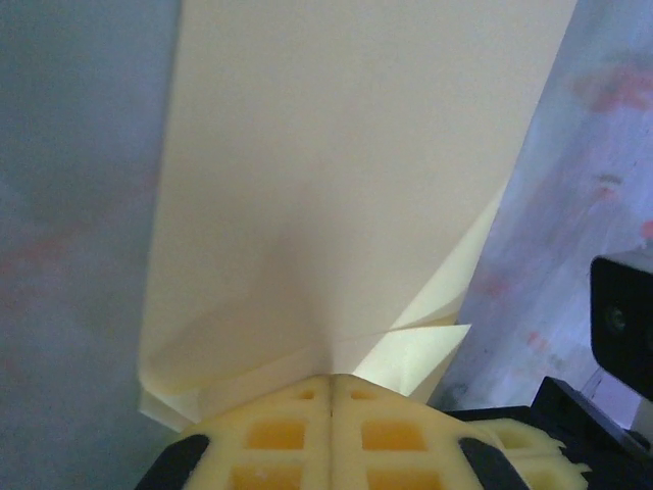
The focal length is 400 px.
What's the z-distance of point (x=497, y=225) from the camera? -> 13.0 centimetres.
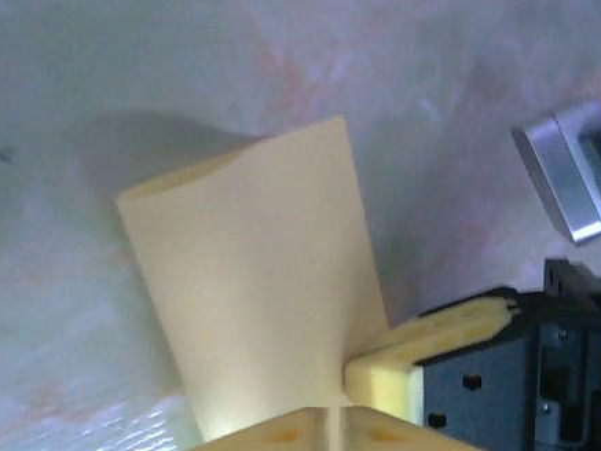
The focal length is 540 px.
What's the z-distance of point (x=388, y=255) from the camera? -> 21.1 centimetres.
